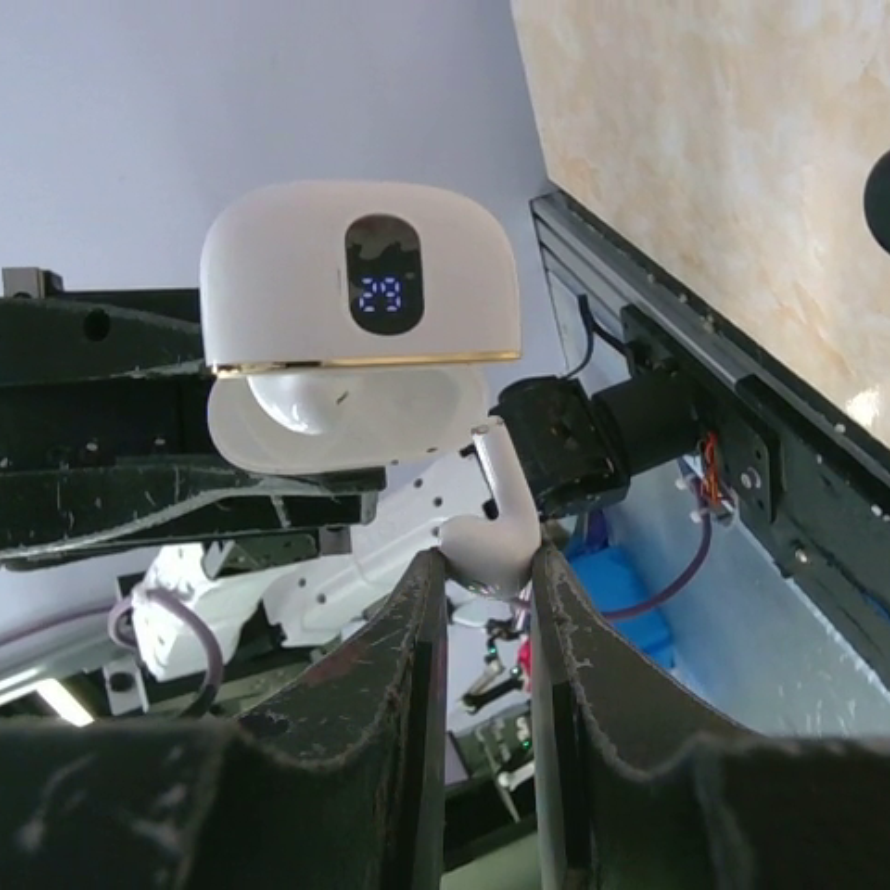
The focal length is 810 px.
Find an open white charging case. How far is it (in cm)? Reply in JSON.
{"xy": [362, 297], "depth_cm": 12.7}
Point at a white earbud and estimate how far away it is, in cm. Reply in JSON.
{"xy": [490, 549], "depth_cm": 13.7}
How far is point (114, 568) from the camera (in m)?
0.833
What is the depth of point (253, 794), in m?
0.036
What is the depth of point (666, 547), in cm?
78.0
